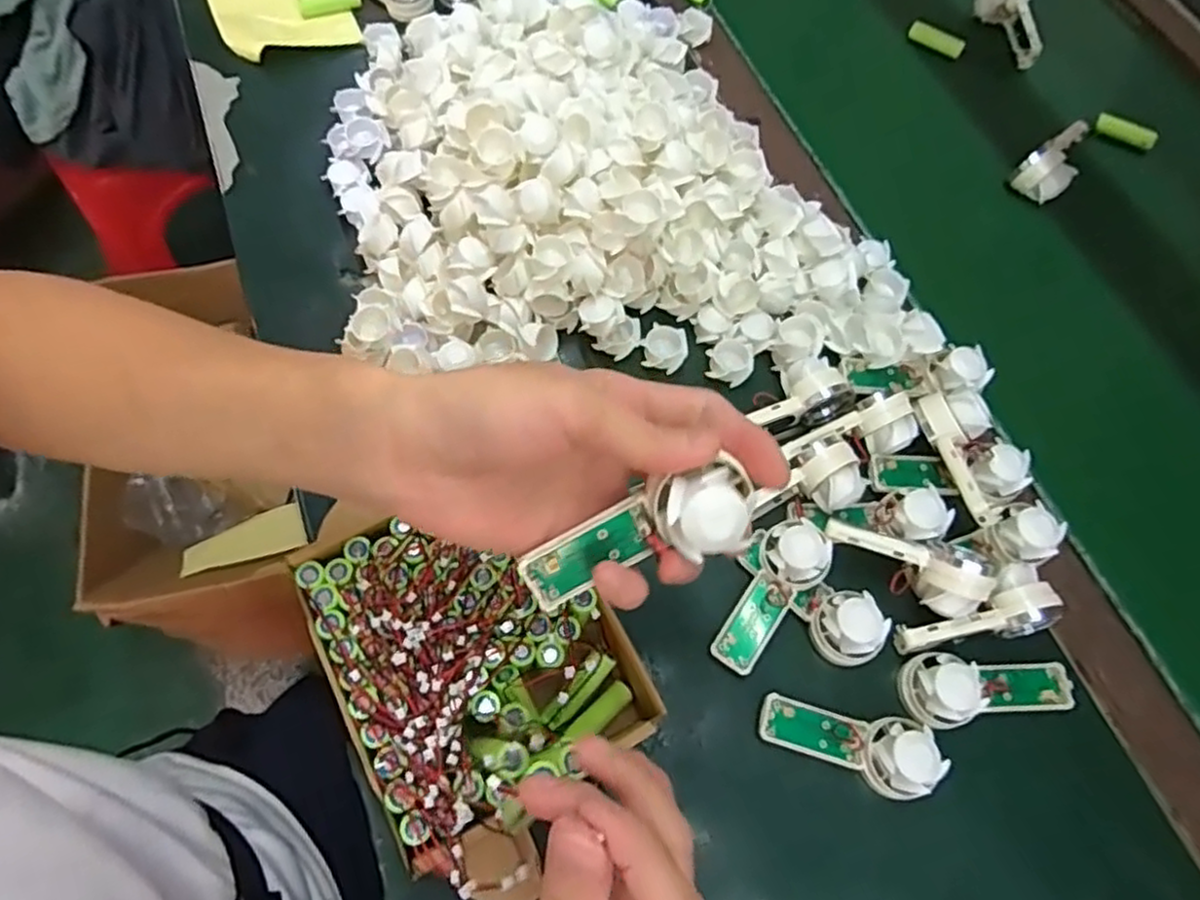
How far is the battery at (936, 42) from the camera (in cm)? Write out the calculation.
Edge pixels: (908, 28), (962, 52)
Real size: about 5.3 cm
Size in pixels = sqrt((962 - 908)^2 + (52 - 28)^2) = 59 px
Focal length: about 700 px
Depth = focal length * real size / size in pixels = 700 * 5.3 / 59 = 62.9 cm
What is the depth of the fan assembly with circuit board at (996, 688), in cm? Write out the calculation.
Edge pixels: (897, 690), (1073, 690)
Real size: about 9.7 cm
Size in pixels = 1073 - 897 = 176 px
Depth = focal length * real size / size in pixels = 700 * 9.7 / 176 = 38.6 cm
